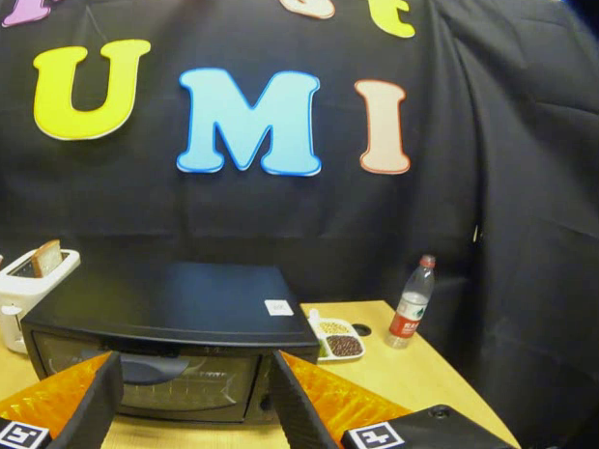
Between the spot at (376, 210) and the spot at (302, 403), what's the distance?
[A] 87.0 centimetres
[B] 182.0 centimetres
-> A
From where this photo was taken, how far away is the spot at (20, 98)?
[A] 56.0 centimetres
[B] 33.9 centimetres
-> A
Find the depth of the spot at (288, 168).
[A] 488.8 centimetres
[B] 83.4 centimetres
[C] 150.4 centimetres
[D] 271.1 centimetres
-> B
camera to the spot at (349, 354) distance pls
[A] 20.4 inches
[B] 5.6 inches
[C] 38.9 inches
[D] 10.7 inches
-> A
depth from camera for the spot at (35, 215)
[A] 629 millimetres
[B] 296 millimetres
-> A
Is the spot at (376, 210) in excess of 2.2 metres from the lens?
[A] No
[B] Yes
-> A
